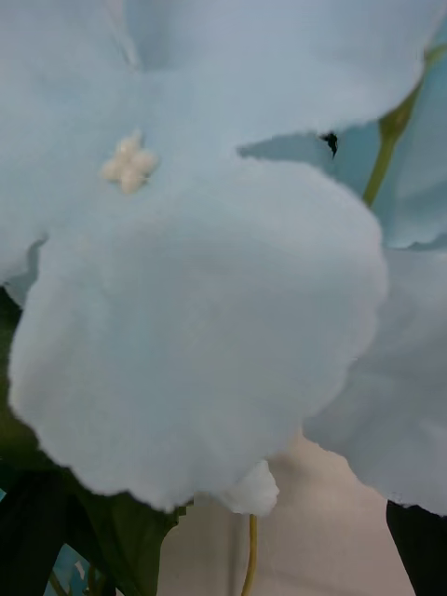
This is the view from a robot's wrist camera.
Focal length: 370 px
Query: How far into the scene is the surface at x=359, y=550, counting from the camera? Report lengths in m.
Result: ~0.145 m
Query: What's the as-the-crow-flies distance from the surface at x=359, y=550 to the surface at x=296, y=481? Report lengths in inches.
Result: ~1.5 in
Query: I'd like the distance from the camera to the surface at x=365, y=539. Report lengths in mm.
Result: ~143 mm
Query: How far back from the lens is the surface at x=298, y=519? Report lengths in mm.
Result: ~149 mm
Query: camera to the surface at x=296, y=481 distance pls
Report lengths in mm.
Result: ~146 mm
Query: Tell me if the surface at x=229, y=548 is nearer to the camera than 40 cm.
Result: Yes
